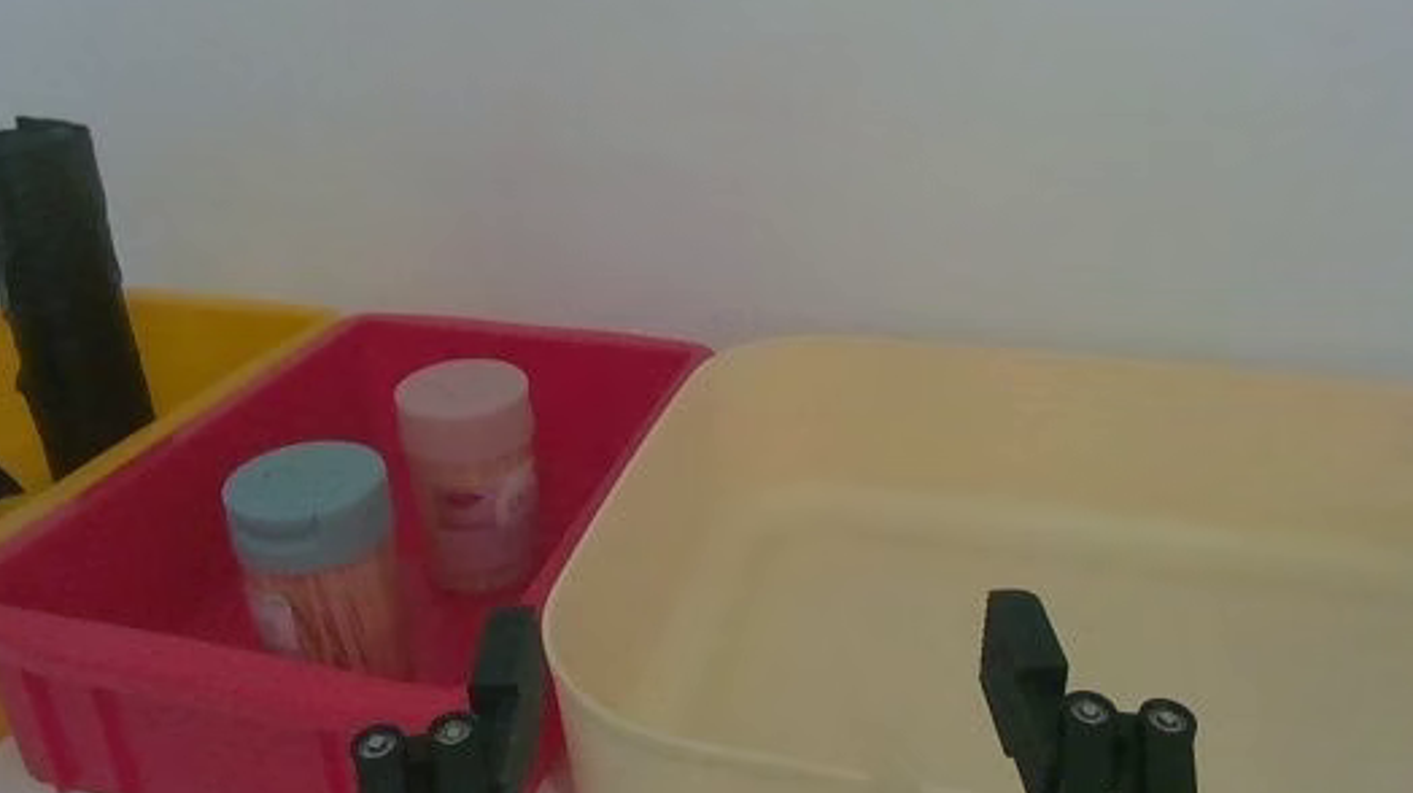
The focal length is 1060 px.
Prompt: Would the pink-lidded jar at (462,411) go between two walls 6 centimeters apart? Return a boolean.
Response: True

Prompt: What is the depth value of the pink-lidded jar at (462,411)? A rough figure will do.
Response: 37 centimeters.

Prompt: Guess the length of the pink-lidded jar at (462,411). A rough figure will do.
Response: 9 centimeters.

